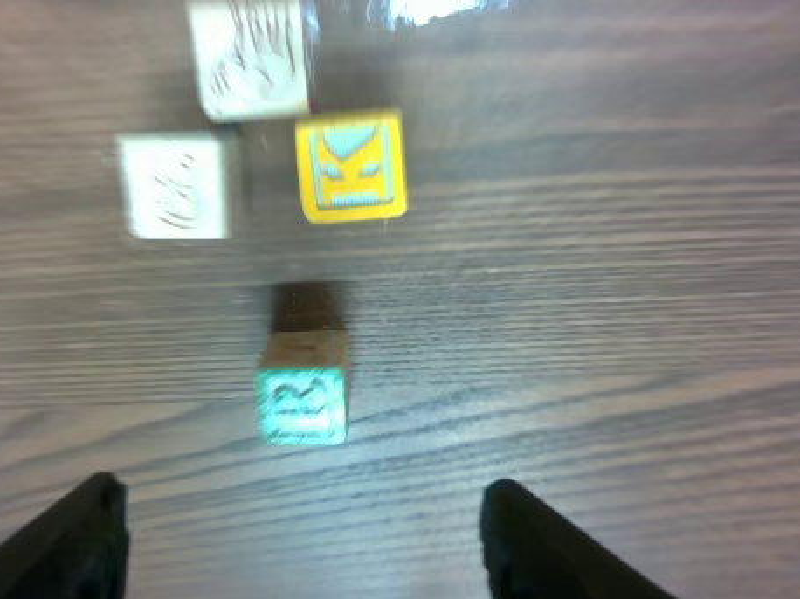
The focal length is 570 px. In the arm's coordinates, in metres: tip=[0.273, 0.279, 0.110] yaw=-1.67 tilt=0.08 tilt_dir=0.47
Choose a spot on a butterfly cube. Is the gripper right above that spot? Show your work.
Butterfly cube: pixel (301, 372)
Where the gripper would land: (335, 276)
Gap right in the image ≈ -0.010 m
Gap up in the image ≈ -0.023 m
Image right, in the arm's axes = (cos(yaw), sin(yaw)) = (cos(-1.67), sin(-1.67)) = (-0.099, -0.995)
Image up, in the arm's axes = (-sin(yaw), cos(yaw)) = (0.995, -0.099)
Move = gap right × image right + gap up × image up = -0.010 × (-0.099, -0.995) + (-0.023) × (0.995, -0.099) = (-0.022, 0.012) m
Target = tip + move = (0.273, 0.279) + (-0.022, 0.012) = (0.251, 0.291) m
Distance to move = √((-0.022)² + 0.012²) = 0.025 m
Lined up (within 0.02 m)? 0.025 ≥ 0.02, so no
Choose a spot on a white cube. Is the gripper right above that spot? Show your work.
White cube: pixel (177, 163)
Where the gripper would land: (335, 276)
Gap right in the image ≈ -0.047 m
Gap up in the image ≈ 0.044 m
Image right, in the arm's axes = (cos(yaw), sin(yaw)) = (cos(-1.67), sin(-1.67)) = (-0.099, -0.995)
Image up, in the arm's axes = (-sin(yaw), cos(yaw)) = (0.995, -0.099)
Move = gap right × image right + gap up × image up = -0.047 × (-0.099, -0.995) + 0.044 × (0.995, -0.099) = (0.048, 0.042) m
Target = tip + move = (0.273, 0.279) + (0.048, 0.042) = (0.321, 0.321) m
Distance to move = √(0.048² + 0.042²) = 0.064 m
Lined up (within 0.02 m)? 0.064 ≥ 0.02, so no
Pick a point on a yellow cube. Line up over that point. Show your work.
Yellow cube: pixel (348, 144)
Where the gripper would land: (335, 276)
Gap right in the image ≈ 0.004 m
Gap up in the image ≈ 0.051 m
Image right, in the arm's axes = (cos(yaw), sin(yaw)) = (cos(-1.67), sin(-1.67)) = (-0.099, -0.995)
Image up, in the arm's axes = (-sin(yaw), cos(yaw)) = (0.995, -0.099)
Move = gap right × image right + gap up × image up = 0.004 × (-0.099, -0.995) + 0.051 × (0.995, -0.099) = (0.050, -0.009) m
Target = tip + move = (0.273, 0.279) + (0.050, -0.009) = (0.323, 0.270) m
Distance to move = √(0.050² + (-0.009)²) = 0.051 m
Lined up to begin with (within 0.02 m)? 0.051 ≥ 0.02, so no
